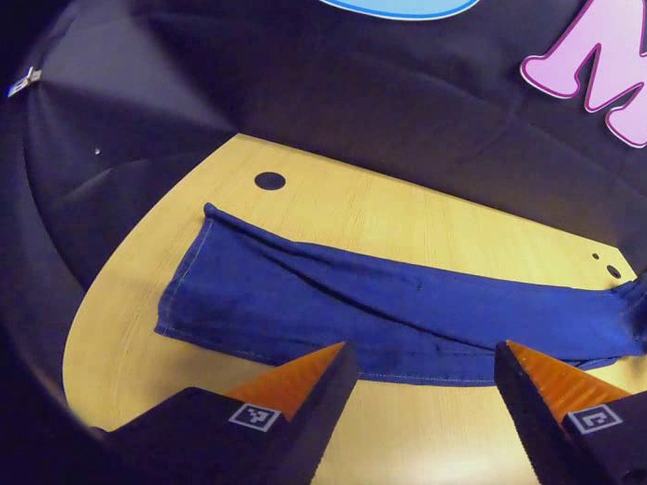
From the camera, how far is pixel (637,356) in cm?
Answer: approx. 30.8 centimetres
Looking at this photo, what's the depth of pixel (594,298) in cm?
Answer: approx. 40.0 centimetres
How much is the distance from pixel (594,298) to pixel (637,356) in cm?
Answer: approx. 19.5 centimetres
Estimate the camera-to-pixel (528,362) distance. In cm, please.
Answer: approx. 10.2 centimetres
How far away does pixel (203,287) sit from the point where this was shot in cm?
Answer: approx. 35.4 centimetres
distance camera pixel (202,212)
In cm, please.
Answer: approx. 44.0 centimetres
